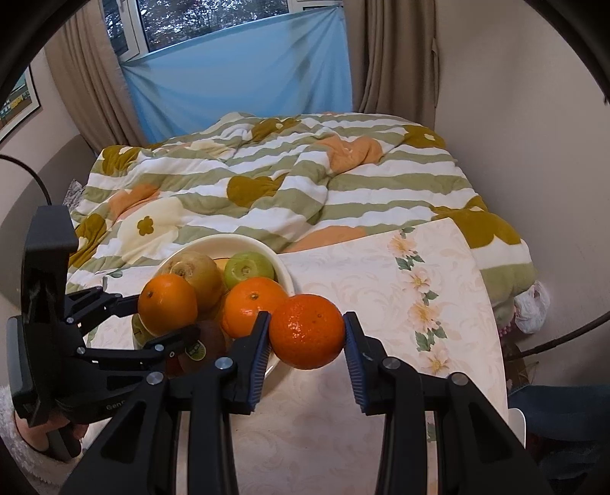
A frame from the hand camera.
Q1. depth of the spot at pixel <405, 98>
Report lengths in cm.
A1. ~96.5 centimetres

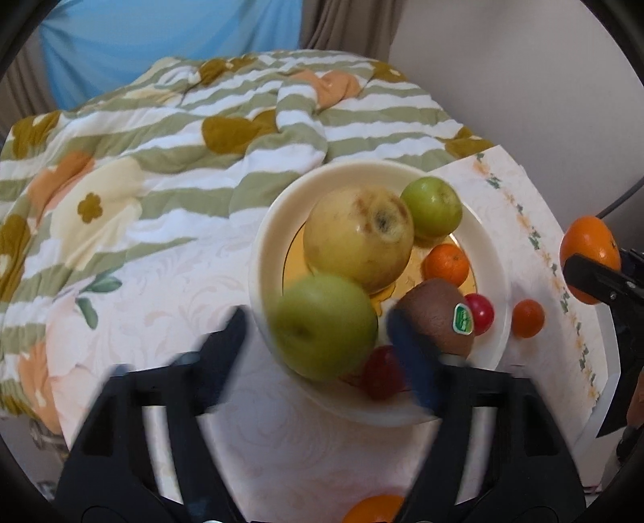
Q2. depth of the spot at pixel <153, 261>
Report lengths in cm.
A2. ~17.8 centimetres

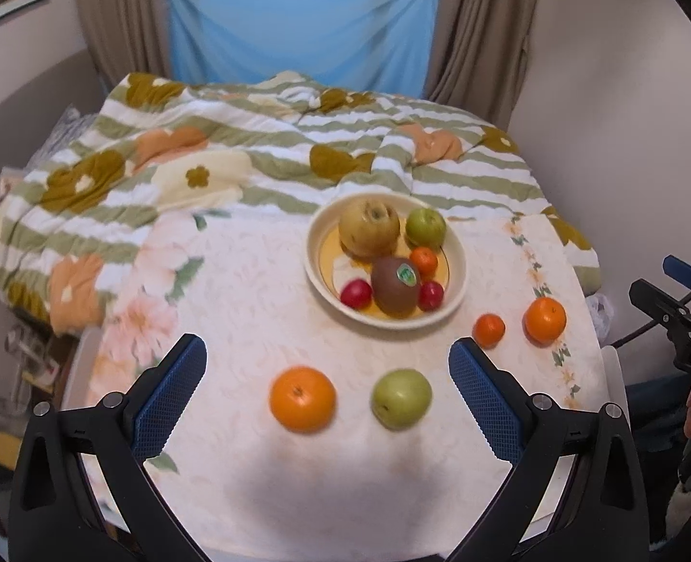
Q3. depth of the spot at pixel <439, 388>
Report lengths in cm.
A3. ~28.3 centimetres

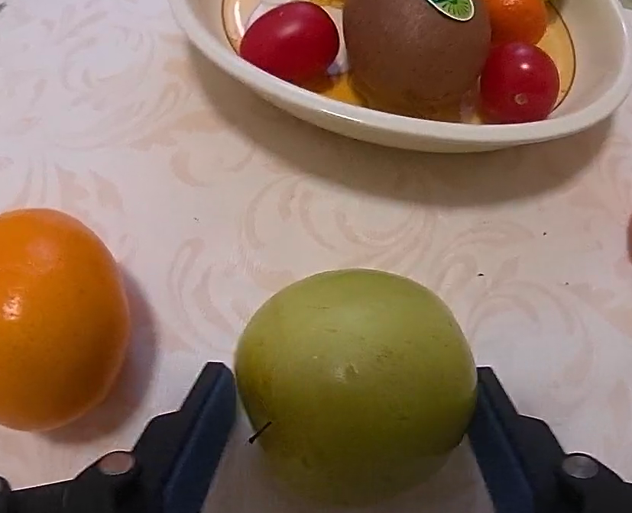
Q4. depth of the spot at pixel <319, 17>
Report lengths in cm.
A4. ~14.8 centimetres

